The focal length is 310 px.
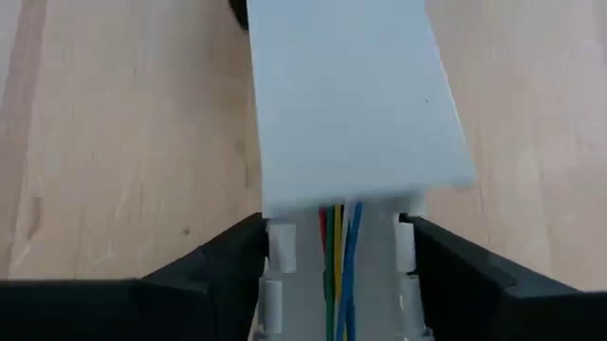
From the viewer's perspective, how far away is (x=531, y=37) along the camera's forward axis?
16.7 cm

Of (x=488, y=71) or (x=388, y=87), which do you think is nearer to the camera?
(x=388, y=87)

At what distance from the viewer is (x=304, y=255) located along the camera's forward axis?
12.7 centimetres

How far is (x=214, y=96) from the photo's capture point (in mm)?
144

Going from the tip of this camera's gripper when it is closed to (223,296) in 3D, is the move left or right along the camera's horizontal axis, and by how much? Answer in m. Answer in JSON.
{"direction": "left", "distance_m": 0.027}

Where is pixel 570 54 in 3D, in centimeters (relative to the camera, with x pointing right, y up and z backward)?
(14.5, 6.6, -16.7)

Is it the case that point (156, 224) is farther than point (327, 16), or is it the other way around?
point (156, 224)

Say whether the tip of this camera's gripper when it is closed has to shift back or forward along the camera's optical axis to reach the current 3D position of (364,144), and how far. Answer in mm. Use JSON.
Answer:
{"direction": "back", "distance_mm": 21}

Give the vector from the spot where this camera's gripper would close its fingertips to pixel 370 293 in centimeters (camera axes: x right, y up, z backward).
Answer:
(1.6, -2.9, -1.3)

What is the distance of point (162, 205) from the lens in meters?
0.132

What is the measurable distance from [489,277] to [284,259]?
5.3 cm

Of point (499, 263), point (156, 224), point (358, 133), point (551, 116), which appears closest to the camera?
point (499, 263)

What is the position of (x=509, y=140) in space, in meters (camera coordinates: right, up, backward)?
(0.102, 0.017, -0.152)

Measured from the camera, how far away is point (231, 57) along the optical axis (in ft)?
0.488

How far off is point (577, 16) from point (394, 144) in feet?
0.568

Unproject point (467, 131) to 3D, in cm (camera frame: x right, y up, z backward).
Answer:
(8.0, 2.1, -15.2)

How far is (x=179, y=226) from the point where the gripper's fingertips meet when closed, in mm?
68

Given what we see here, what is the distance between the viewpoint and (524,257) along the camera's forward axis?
140mm

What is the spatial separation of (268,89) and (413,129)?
45mm

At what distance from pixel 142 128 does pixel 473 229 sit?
0.158m

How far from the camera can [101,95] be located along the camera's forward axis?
139 mm

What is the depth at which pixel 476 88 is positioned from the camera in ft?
0.516

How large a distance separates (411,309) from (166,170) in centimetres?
11.0

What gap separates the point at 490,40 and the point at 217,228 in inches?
6.73

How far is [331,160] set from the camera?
88mm

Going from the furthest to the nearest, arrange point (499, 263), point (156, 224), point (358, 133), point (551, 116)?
point (551, 116)
point (156, 224)
point (358, 133)
point (499, 263)

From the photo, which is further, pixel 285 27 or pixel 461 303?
pixel 285 27
